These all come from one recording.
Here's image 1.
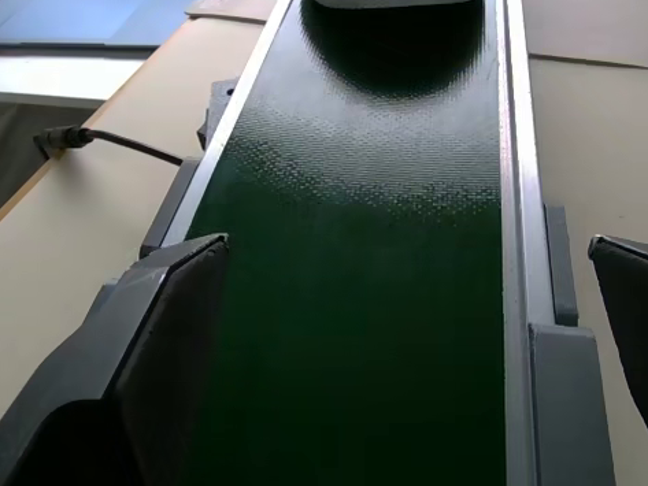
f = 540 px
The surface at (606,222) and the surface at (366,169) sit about 10.7 cm from each other.
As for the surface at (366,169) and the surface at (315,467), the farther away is the surface at (366,169).
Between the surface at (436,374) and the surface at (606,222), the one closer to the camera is the surface at (436,374).
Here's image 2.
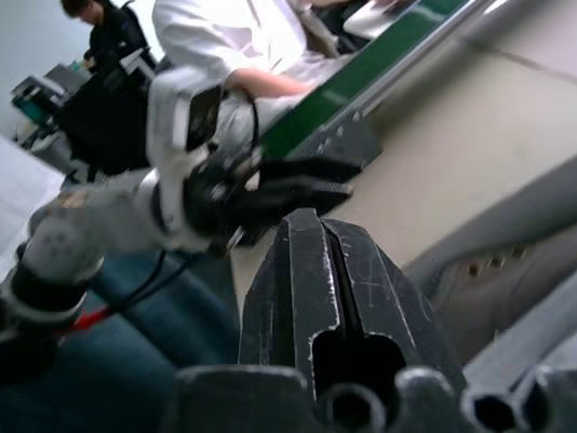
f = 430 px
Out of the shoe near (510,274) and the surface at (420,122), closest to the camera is the shoe near (510,274).
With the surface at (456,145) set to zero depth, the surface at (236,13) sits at 59.2 cm.
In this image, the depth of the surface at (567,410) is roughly 4.8 cm.
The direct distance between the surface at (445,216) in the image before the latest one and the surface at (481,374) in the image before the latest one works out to 4.5 cm.
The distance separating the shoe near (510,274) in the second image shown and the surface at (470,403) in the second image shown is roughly 23.4 cm.
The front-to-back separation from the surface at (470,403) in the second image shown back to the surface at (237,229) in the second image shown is 23.1 cm.
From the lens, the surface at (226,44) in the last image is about 99.2 cm away.
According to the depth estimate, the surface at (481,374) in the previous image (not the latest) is 12.0 cm from the camera.
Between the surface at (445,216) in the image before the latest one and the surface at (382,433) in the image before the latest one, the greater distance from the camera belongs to the surface at (445,216) in the image before the latest one.
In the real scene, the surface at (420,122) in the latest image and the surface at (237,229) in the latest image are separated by 29.6 cm, point to point.
